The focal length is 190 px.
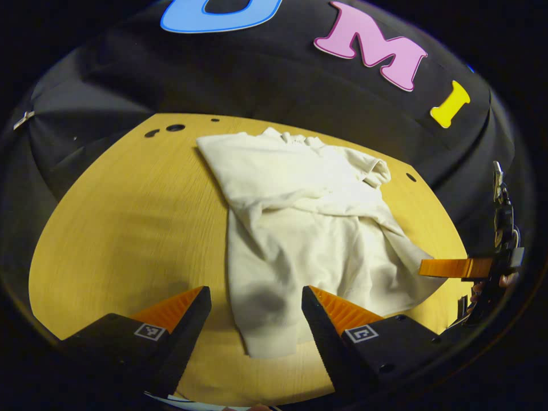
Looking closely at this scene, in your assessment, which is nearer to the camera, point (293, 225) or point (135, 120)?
point (293, 225)

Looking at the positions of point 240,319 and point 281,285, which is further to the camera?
point 281,285

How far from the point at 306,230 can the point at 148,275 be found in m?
0.219

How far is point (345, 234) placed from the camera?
0.263 meters

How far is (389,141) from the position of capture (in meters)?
0.565

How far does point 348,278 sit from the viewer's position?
208 millimetres

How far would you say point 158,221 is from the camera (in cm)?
20.9

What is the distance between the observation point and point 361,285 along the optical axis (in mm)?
193

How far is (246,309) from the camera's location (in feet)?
0.525

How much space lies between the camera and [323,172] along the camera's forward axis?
0.350 m

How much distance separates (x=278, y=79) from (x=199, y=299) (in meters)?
0.529

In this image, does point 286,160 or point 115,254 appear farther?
point 286,160

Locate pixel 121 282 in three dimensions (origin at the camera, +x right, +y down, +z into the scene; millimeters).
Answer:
(-173, 101, 137)

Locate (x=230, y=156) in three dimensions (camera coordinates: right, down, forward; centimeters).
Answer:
(-7.4, -9.7, 30.0)

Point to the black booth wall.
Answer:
(237, 80)

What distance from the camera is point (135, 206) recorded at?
0.214 meters

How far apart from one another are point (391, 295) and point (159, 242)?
32.8 centimetres

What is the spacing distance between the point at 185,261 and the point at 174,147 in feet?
0.968
